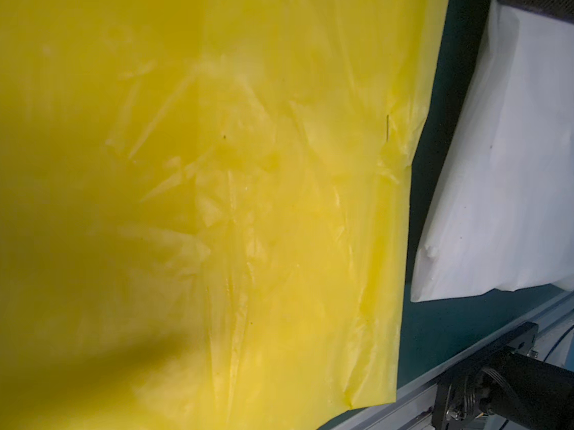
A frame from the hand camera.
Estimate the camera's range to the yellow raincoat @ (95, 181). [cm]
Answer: 10.1 centimeters
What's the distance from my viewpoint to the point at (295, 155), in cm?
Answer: 15.1 centimeters
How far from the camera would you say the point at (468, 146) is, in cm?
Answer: 23.0 centimeters
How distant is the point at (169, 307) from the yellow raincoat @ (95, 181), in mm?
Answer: 53 millimeters
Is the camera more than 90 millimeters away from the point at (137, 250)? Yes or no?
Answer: yes
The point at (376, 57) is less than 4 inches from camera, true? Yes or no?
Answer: no
